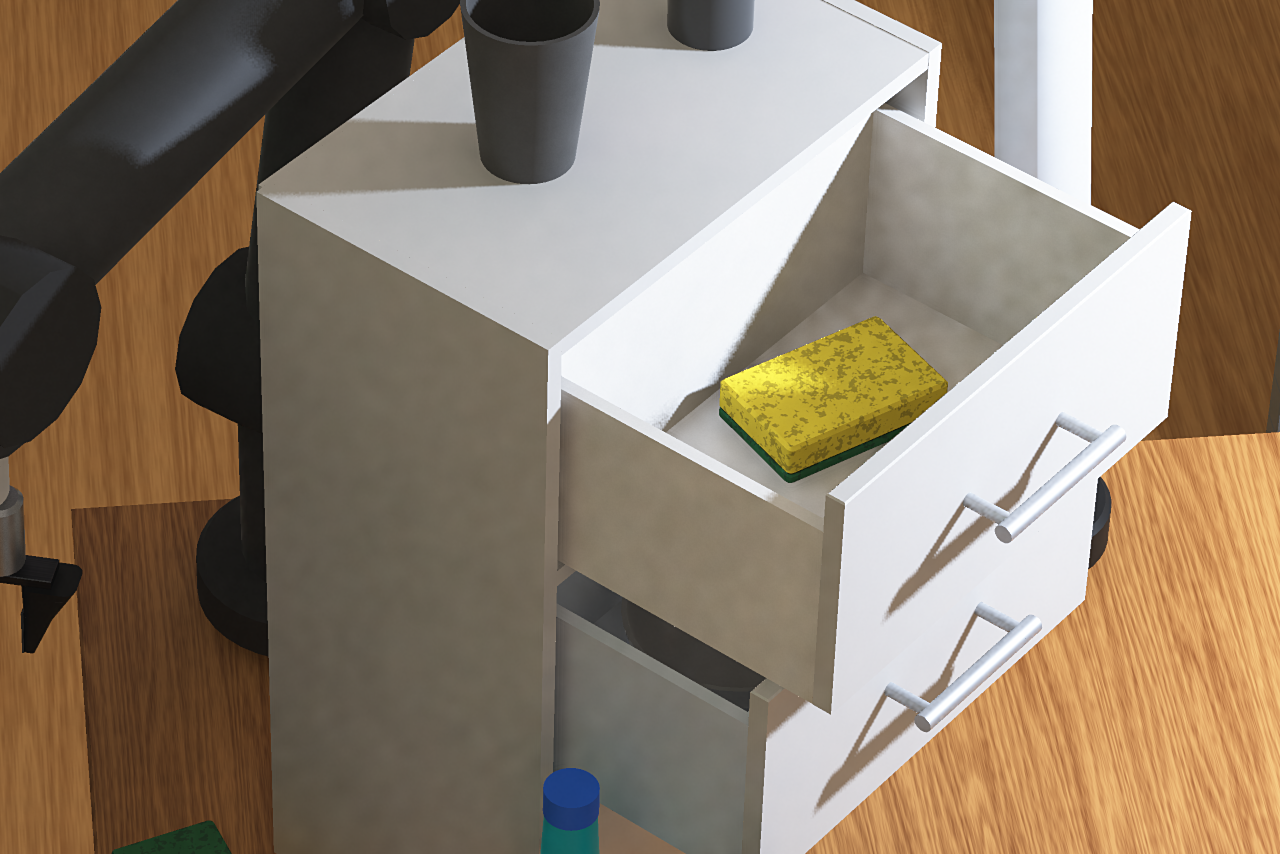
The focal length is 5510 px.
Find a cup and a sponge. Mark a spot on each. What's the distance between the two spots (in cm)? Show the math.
Cup: pixel (529, 82), depth ≈ 282.9 cm
Sponge: pixel (830, 398), depth ≈ 296.1 cm
Offset across the image ≈ 22.7 cm
Depth offset = 296.1 - 282.9 = 13.2 cm
Straight-line distance = √(offset across the image² + depth offset²) = √(22.7² + 13.2²) = 26.3 cm
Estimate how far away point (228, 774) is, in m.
3.243
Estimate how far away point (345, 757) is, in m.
3.096
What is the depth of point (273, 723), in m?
3.125
